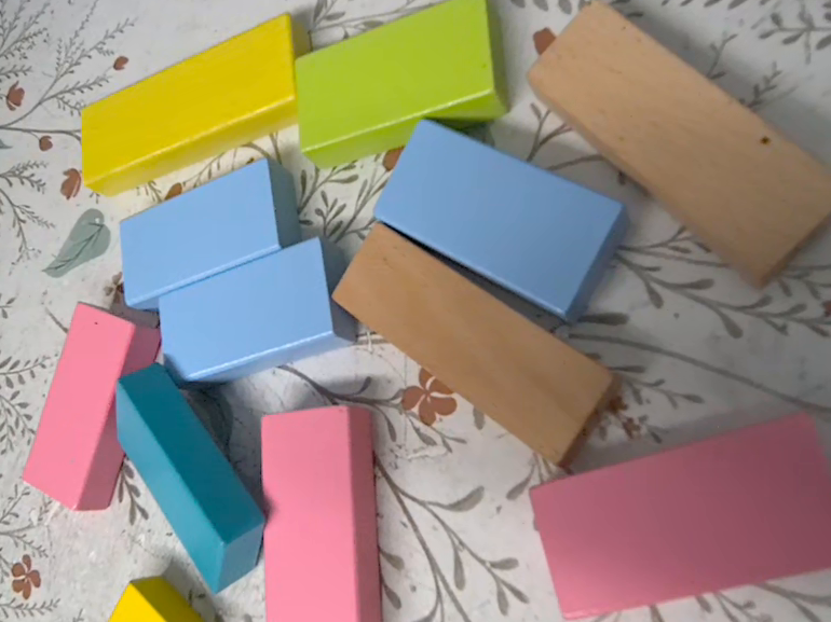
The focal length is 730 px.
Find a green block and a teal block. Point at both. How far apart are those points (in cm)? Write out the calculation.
Green block: pixel (396, 74), depth ~ 20.7 cm
Teal block: pixel (190, 486), depth ~ 19.9 cm
Difference in the image plane ~ 12.2 cm
Depth difference = 20.7 - 19.9 = 0.8 cm
Straight-line distance = sqrt(difference in the image plane**2 + depth difference**2) = sqrt(12.2**2 + 0.8**2) = 12.2 cm
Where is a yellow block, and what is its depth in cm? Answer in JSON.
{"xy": [190, 100], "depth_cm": 24.2}
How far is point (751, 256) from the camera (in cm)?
15.9
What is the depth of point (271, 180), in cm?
22.1
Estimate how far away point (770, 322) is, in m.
0.168
